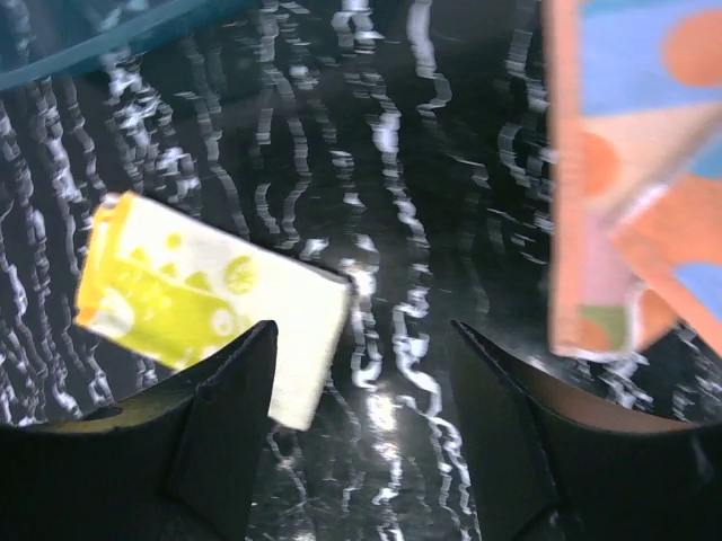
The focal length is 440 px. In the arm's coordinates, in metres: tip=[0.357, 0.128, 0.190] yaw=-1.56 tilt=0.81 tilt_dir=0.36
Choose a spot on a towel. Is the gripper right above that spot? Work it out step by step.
Towel: pixel (172, 287)
Going straight down, the gripper lands at: (446, 274)
Gap right in the picture ≈ -0.233 m
Gap up in the picture ≈ -0.018 m
Picture right, in the arm's axes = (cos(yaw), sin(yaw)) = (cos(-1.56), sin(-1.56)) = (0.011, -1.000)
Picture up, in the arm's axes = (-sin(yaw), cos(yaw)) = (1.000, 0.011)
Move = gap right × picture right + gap up × picture up = -0.233 × (0.011, -1.000) + (-0.018) × (1.000, 0.011) = (-0.021, 0.233) m
New position = tip + move = (0.357, 0.128) + (-0.021, 0.233) = (0.336, 0.361) m
Length of the move = √((-0.021)² + 0.233²) = 0.234 m
Lined up (within 0.02 m)? 0.234 ≥ 0.02, so no
